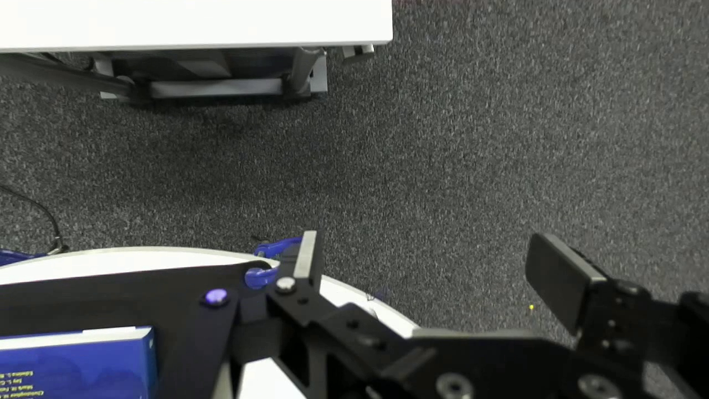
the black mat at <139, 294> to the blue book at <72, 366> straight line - 0.12 m.
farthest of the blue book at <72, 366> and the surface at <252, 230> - The surface at <252, 230>.
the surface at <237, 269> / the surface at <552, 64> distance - 1.28 m.
